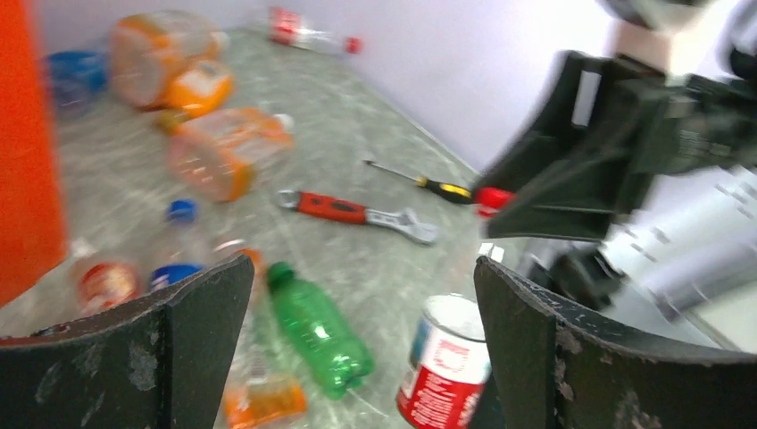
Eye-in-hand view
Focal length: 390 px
Q1. Passing an item from the spot of the green bottle at (x=320, y=329) to the spot of the held bottle at (x=466, y=261), which image direction does it move: right or left?
A: right
B: left
A1. A: right

Q2. If this photo were rotated a quarter turn counterclockwise, would the green bottle at (x=320, y=329) end up above or below the held bottle at (x=466, y=261)?
A: above
B: below
A2. B: below

